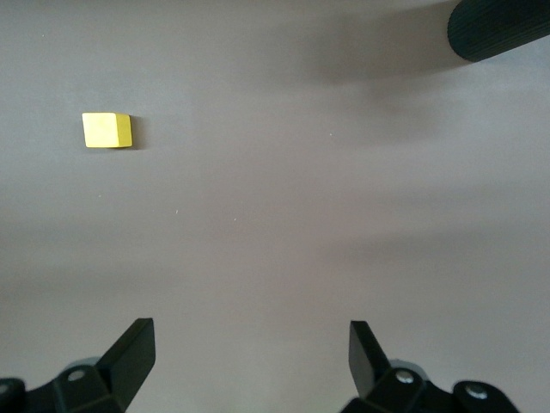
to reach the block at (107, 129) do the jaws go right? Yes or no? No.
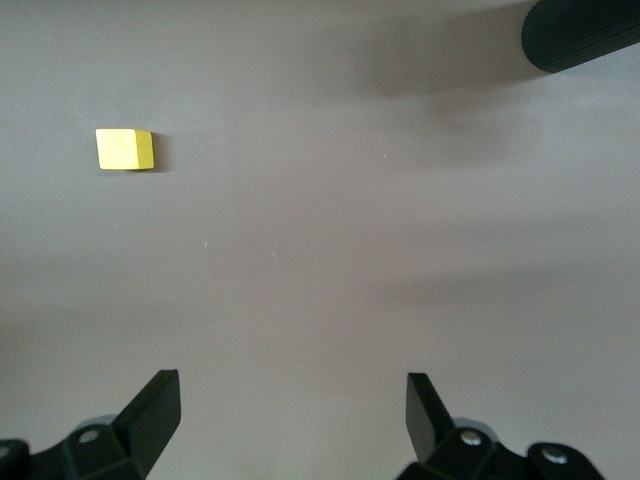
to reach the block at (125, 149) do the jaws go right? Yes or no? No.
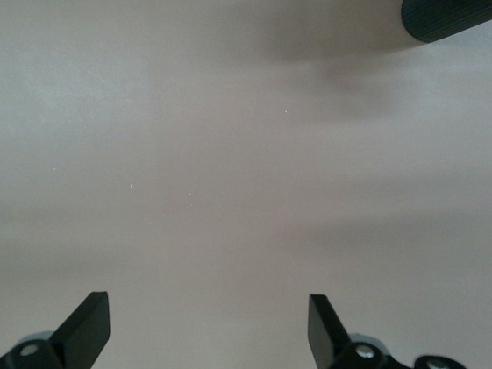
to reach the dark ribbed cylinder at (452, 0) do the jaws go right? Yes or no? Yes.
